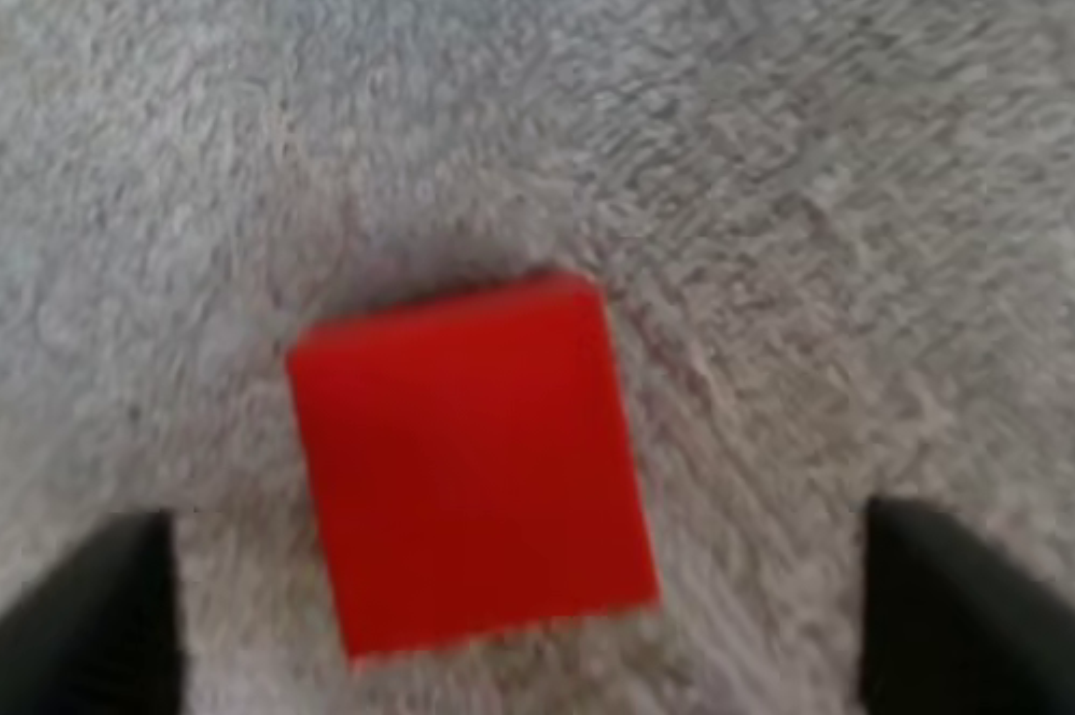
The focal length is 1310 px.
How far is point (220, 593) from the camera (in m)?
0.20
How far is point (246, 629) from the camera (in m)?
0.20
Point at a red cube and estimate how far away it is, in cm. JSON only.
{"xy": [468, 464], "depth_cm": 16.0}
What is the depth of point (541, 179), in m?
0.20
